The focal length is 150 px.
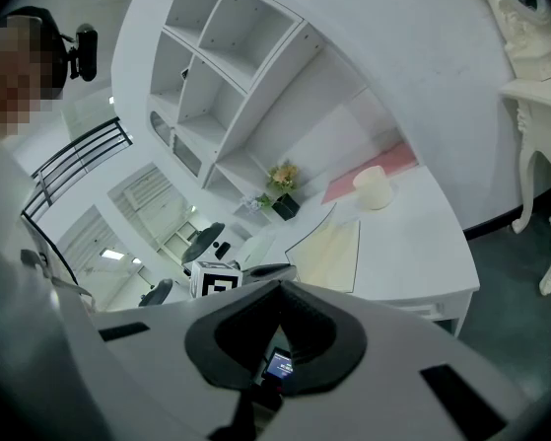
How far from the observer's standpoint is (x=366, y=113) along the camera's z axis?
1.494ft

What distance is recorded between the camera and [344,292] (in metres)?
0.278

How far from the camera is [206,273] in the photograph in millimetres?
206

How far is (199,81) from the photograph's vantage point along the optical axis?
1.594 feet

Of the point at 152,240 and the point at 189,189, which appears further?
the point at 152,240

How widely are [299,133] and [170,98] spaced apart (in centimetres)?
83.4

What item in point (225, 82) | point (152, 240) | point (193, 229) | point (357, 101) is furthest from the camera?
point (193, 229)

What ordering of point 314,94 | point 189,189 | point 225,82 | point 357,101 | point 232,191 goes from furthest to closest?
point 189,189 → point 232,191 → point 225,82 → point 314,94 → point 357,101

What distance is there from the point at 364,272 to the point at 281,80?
0.682 m

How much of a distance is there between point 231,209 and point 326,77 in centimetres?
91.4

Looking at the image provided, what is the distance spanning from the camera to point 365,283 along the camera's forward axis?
256 millimetres

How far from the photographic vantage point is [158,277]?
148.1 centimetres

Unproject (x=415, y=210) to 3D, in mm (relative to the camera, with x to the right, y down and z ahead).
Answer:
(314, -17, 258)

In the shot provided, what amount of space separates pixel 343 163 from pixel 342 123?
185 mm

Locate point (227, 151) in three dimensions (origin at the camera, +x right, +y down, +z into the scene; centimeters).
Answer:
(-25.9, -36.3, 72.5)

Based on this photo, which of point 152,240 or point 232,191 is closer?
point 232,191

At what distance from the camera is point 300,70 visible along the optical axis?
43.9 centimetres

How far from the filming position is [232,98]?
0.653 metres

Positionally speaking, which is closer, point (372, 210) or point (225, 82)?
point (372, 210)

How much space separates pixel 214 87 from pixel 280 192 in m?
0.706

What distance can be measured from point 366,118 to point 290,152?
406 millimetres

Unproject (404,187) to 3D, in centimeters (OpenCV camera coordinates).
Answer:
(35.6, -8.4, 32.5)

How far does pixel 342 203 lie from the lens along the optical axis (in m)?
0.525
